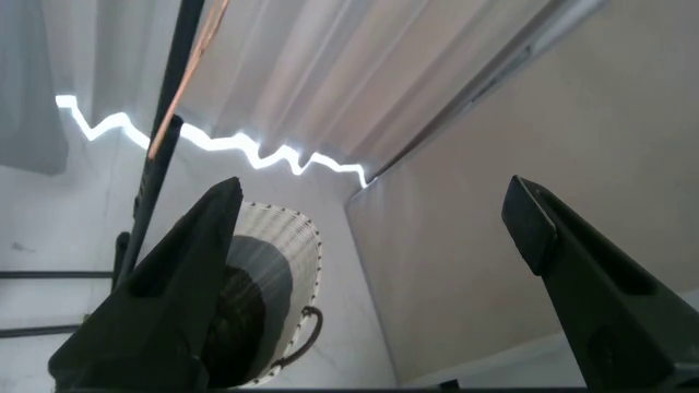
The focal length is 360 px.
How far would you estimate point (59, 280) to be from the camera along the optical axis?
2.968 ft

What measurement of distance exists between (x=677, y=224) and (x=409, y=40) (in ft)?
2.947

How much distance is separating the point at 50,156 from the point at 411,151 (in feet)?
3.995

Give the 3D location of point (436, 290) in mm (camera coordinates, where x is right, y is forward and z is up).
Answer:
(315, 1222, -328)

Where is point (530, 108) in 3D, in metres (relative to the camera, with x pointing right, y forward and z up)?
(0.574, 1.088, 0.273)

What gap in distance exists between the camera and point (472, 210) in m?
1.180

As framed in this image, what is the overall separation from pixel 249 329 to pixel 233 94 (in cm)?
80.3

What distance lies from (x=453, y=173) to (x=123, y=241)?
107.5 cm

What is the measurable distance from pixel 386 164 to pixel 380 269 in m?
0.520

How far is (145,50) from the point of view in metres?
1.044

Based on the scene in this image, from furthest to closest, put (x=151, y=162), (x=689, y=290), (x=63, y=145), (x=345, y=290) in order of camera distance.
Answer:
(x=345, y=290), (x=63, y=145), (x=689, y=290), (x=151, y=162)

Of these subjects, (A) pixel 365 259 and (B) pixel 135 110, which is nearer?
(B) pixel 135 110

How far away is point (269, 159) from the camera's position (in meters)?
1.548

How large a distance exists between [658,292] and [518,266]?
100.8 cm

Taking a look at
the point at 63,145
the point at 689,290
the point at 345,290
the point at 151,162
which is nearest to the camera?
the point at 151,162

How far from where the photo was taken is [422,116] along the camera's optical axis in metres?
1.489

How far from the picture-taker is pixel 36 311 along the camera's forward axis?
0.851 m

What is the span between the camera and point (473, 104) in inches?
49.26

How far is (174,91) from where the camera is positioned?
45.3 cm

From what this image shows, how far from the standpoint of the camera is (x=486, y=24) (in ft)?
3.863

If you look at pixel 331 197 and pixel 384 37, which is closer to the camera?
pixel 384 37

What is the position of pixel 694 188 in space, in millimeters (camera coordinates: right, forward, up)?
(768, 764, 18)

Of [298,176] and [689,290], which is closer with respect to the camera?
[689,290]
